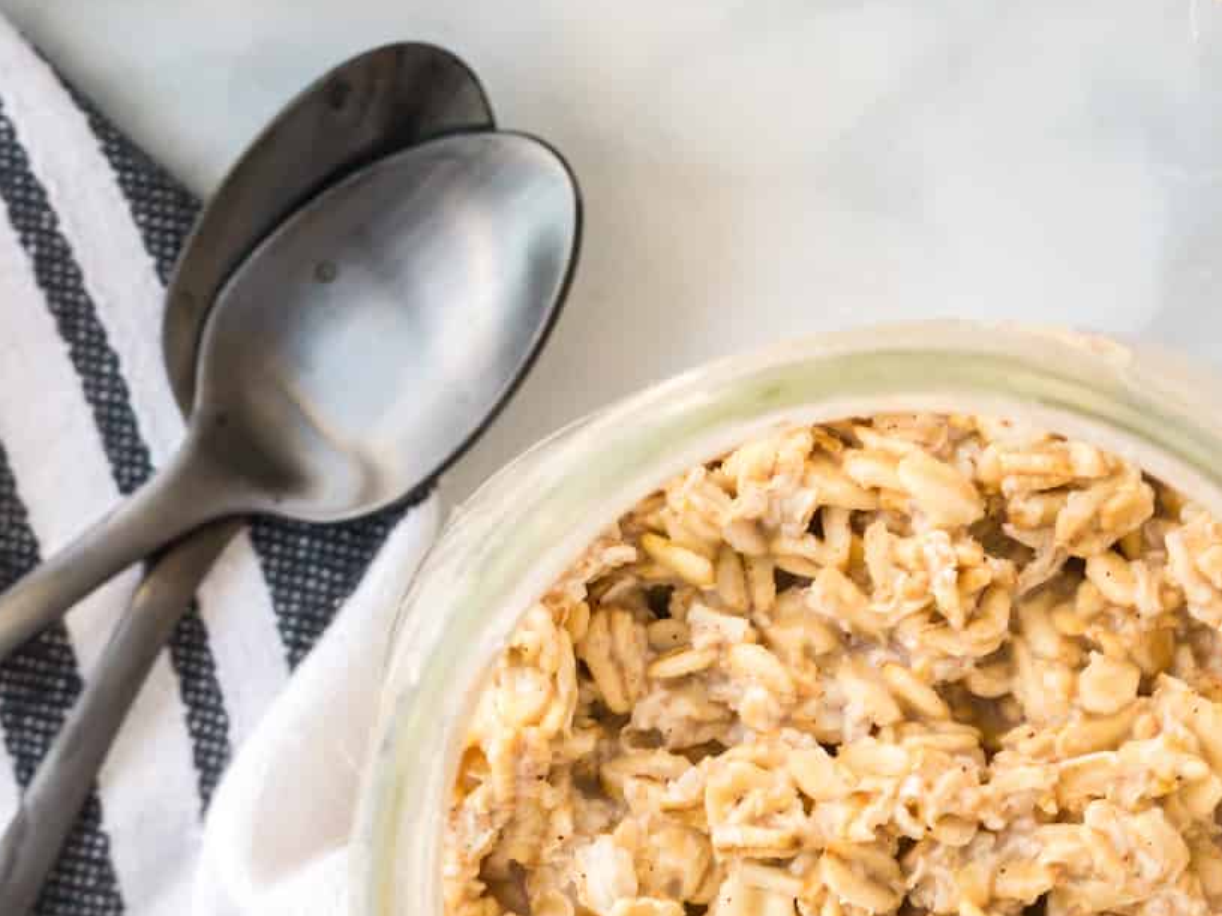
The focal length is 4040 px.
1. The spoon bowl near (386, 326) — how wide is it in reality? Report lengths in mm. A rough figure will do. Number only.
27
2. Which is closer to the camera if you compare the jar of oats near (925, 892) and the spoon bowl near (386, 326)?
jar of oats
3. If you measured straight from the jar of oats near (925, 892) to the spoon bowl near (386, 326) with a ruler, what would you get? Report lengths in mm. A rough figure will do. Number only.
89
